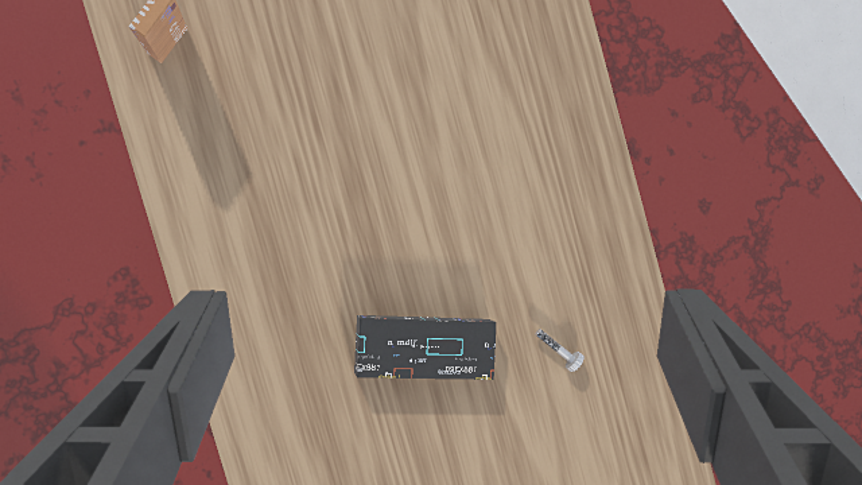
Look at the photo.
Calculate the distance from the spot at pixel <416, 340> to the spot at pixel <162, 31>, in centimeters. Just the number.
20.4
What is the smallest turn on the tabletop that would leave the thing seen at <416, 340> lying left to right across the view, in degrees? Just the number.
3
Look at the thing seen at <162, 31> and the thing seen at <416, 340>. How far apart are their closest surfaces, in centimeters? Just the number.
17.0
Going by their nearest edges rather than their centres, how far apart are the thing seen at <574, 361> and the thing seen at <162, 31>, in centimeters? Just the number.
25.3
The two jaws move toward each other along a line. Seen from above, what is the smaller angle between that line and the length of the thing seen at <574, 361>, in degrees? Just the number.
39
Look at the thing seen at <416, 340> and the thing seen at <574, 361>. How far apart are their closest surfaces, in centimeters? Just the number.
2.6
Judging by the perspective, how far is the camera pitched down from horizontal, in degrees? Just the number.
79
